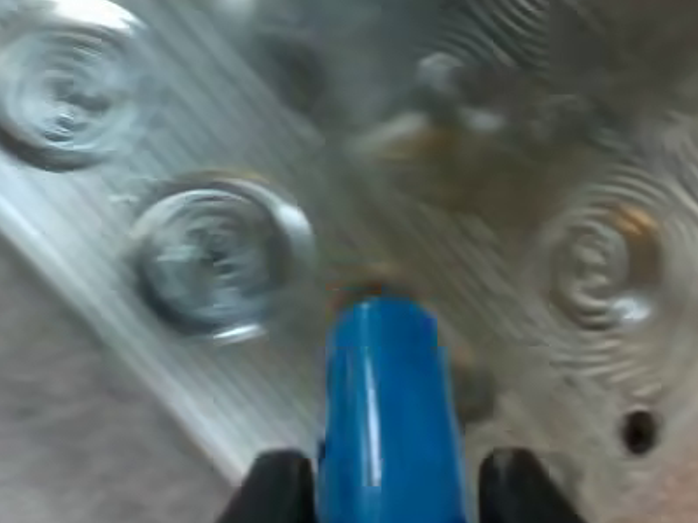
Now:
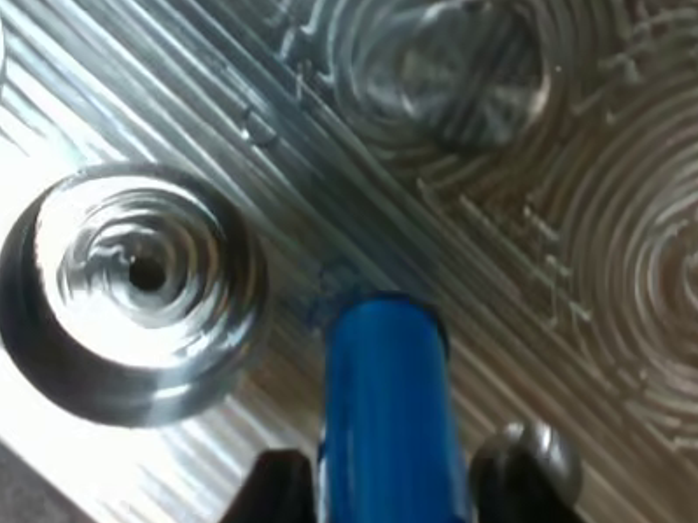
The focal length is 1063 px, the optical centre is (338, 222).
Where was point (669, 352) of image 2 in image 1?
[561, 316]
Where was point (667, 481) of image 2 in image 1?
[559, 405]
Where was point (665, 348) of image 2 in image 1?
[559, 314]
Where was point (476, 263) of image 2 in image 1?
[441, 248]
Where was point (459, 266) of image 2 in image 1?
[429, 250]
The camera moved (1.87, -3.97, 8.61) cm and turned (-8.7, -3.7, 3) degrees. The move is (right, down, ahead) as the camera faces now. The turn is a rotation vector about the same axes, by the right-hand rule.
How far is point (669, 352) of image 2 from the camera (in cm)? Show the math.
In image 1: (561, 316)
Lens distortion: small
Without the rotation = (561, 316) rotated by (8.7, 3.7, -3) degrees = (634, 141)
Parallax in y = 141 − 352 = -211 px
Pixels from centre = 141 − 222 = -81 px
Depth = (focal length × move down − pixels from centre × move ahead) ÷ parallax = (1063 × (-3.97) − (-81) × 8.61) ÷ (-211) = (-4220.11 − (-697.41)) ÷ (-211) = -3522.7 ÷ (-211) = 16.7 cm
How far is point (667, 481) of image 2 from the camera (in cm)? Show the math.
In image 1: (559, 405)
Lens distortion: small
Without the rotation = (559, 405) rotated by (8.7, 3.7, -3) degrees = (633, 230)
Parallax in y = 230 − 481 = -251 px
Pixels from centre = 230 − 222 = 8 px
Depth = (focal length × move down − pixels from centre × move ahead) ÷ parallax = (1063 × (-3.97) − 8 × 8.61) ÷ (-251) = (-4220.11 − 68.88) ÷ (-251) = -4288.99 ÷ (-251) = 17.1 cm
